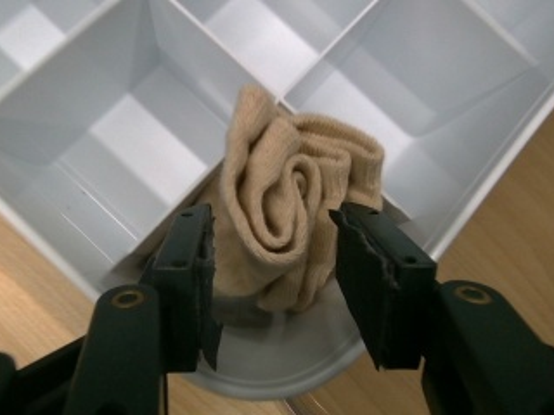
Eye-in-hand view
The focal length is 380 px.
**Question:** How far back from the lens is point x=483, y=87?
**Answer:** 16.7 centimeters

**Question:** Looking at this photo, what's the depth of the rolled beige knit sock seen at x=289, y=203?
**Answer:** 10.3 centimeters

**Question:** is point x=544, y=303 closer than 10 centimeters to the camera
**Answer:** no

